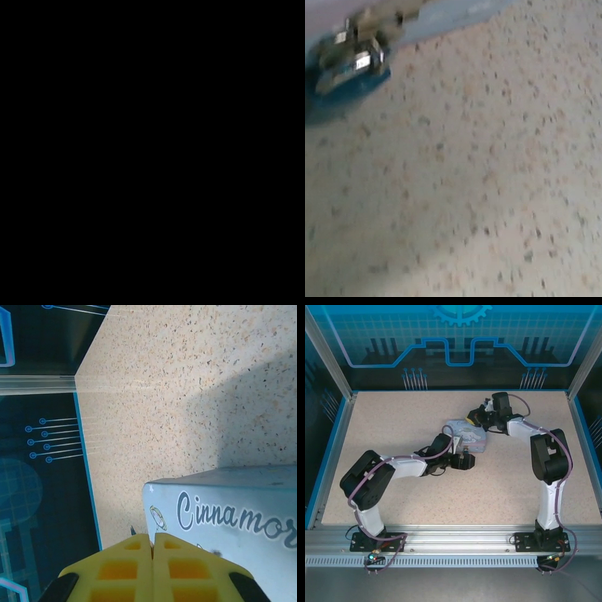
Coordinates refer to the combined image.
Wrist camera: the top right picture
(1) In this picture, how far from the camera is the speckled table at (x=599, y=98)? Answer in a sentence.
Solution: Its depth is about 196 mm.
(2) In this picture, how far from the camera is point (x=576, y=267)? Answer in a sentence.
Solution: Its depth is about 175 mm.
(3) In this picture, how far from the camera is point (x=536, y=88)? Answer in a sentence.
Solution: Its depth is about 178 mm.
